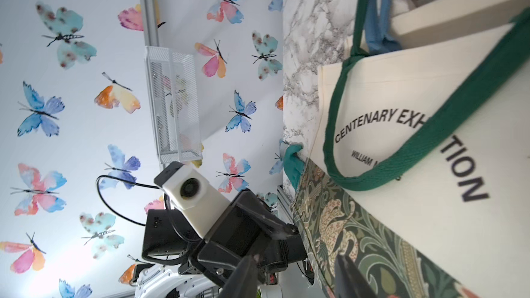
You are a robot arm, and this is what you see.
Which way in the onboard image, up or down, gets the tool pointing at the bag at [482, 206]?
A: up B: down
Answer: A
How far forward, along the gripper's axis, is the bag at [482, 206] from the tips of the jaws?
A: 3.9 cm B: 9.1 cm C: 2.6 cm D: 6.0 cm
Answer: C
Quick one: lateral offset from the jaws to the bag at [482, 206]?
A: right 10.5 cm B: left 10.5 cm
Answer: A
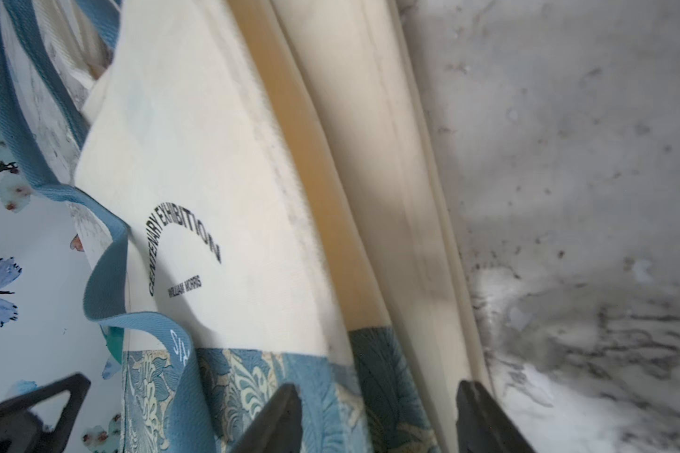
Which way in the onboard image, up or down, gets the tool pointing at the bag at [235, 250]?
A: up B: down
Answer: A
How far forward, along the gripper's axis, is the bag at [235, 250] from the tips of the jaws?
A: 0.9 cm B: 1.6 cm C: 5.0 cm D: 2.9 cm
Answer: C
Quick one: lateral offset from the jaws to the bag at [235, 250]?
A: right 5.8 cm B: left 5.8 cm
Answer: B
